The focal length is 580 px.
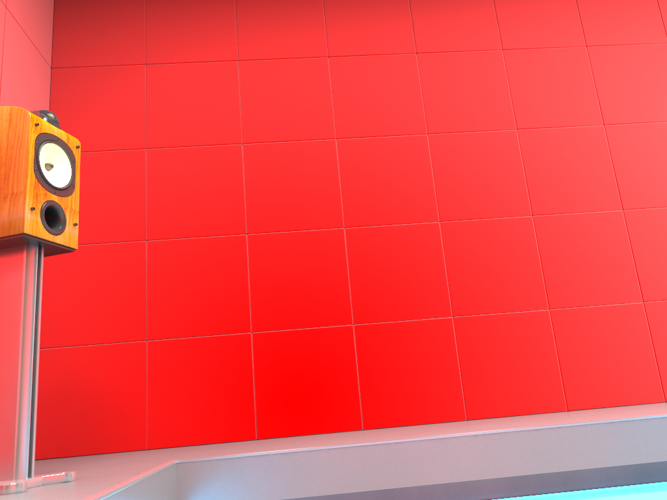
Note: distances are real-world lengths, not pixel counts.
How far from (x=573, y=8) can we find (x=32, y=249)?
10.5ft

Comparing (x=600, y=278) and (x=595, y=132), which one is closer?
(x=600, y=278)

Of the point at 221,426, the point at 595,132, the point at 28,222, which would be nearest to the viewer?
the point at 28,222

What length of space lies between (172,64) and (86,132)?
590 millimetres

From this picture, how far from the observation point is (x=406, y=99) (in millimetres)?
3184

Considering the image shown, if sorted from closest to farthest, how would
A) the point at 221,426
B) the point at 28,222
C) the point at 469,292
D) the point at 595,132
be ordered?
the point at 28,222, the point at 221,426, the point at 469,292, the point at 595,132

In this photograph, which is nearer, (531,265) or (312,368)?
(312,368)

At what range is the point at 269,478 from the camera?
190cm

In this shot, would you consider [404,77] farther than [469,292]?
Yes

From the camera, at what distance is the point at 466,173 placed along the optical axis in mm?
3092

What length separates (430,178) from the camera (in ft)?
10.1

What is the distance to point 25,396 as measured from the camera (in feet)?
4.94

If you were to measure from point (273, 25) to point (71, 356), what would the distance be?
2.05 m

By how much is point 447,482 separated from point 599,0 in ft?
9.72

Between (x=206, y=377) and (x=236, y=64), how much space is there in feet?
5.54

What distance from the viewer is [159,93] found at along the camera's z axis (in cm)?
311

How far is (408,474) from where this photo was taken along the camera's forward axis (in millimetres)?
1928

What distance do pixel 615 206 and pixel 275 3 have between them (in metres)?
2.19

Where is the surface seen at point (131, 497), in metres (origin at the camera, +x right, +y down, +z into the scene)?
(-0.48, 0.59, 1.38)

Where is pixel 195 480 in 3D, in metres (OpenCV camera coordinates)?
(-0.45, 0.75, 1.88)

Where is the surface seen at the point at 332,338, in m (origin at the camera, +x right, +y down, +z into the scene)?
(0.00, 0.43, 2.82)

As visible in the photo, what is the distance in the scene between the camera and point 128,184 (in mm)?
2965

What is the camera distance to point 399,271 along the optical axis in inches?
115
